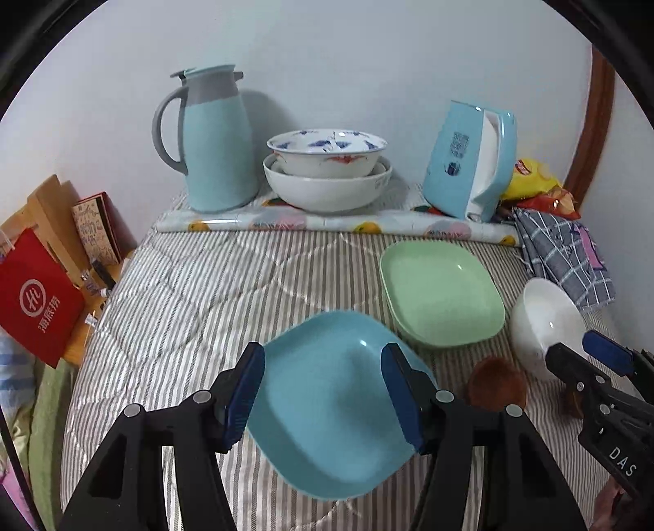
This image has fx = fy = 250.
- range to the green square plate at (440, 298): 27.6 centimeters
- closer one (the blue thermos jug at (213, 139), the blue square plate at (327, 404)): the blue square plate
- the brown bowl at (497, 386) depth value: 18.4 centimeters
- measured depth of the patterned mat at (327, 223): 33.3 centimeters
